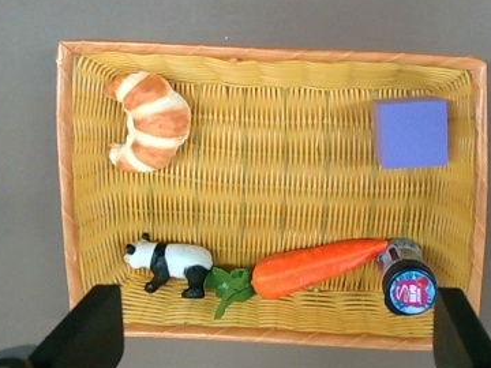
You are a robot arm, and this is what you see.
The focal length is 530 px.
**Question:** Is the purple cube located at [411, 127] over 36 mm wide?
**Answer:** yep

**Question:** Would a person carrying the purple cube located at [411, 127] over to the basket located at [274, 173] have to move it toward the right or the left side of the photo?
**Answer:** left

